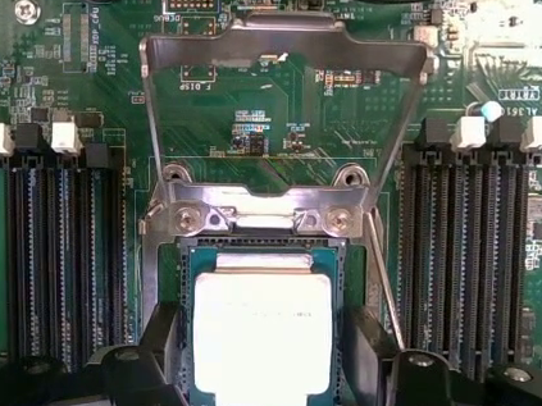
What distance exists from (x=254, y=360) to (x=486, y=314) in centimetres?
7.4

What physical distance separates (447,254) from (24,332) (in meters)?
0.137

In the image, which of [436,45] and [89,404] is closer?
[89,404]

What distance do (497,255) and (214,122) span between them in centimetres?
9.9

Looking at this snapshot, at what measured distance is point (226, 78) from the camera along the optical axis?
0.517ft

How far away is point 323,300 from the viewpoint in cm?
15.8

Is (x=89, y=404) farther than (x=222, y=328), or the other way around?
(x=222, y=328)

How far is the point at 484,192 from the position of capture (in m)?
0.163

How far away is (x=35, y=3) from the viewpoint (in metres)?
0.150

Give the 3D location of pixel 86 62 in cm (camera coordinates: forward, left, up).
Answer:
(15.4, 5.9, 4.5)

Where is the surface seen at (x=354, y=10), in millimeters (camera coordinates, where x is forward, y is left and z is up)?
(159, -26, 60)

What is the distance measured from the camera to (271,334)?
157 mm

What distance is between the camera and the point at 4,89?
0.500ft

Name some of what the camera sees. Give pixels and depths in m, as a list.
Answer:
- motherboard [233, 127]: 0.159 m
- cpu [263, 336]: 0.157 m

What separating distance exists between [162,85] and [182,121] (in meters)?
0.013

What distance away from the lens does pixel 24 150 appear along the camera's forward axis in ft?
0.456

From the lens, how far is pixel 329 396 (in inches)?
6.39
